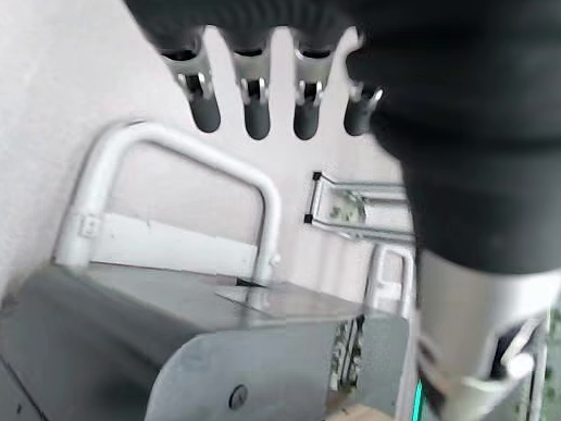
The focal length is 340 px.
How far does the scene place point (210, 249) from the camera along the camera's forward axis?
2.432 ft

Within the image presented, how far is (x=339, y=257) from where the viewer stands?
3.802 feet

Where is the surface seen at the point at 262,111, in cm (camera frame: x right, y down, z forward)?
(-0.9, -5.0, 17.9)

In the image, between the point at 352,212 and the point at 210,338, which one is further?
the point at 352,212

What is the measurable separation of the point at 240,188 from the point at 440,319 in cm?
76.4

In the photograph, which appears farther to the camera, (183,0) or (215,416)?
(215,416)

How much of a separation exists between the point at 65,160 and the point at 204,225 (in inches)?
10.89

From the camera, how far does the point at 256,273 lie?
828mm

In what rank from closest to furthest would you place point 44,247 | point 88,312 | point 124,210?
point 88,312 < point 44,247 < point 124,210

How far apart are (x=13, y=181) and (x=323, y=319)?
478 millimetres

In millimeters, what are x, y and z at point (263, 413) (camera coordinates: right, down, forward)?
(-17, 199, 322)

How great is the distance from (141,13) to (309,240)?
96.2 cm

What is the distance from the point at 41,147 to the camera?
53.5 cm

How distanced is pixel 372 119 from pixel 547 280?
0.148 feet

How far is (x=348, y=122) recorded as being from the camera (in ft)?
0.550

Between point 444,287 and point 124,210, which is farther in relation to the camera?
point 124,210

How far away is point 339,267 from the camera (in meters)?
1.159

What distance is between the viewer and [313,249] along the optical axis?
104.3 cm

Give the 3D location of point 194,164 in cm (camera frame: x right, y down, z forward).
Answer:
(-17.9, -9.4, 72.2)

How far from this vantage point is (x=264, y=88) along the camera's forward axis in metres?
0.165

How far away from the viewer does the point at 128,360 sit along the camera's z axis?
27.2 centimetres

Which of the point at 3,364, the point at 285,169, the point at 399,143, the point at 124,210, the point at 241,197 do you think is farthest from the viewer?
the point at 285,169

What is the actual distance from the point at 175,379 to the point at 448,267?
240 mm
